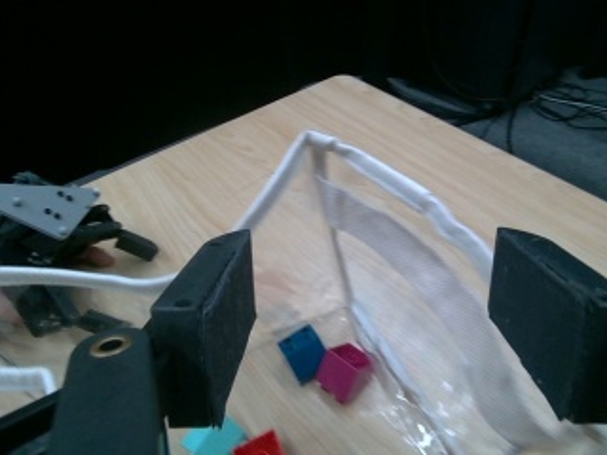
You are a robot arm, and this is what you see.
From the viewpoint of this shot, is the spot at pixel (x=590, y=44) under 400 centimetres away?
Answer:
Yes.
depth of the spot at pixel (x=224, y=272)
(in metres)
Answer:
0.077
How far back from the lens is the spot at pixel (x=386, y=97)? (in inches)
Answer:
25.5
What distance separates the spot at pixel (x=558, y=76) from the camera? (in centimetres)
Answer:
184.3
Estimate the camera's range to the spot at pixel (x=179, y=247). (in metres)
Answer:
0.464
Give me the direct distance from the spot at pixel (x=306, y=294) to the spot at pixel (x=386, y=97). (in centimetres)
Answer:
38.8
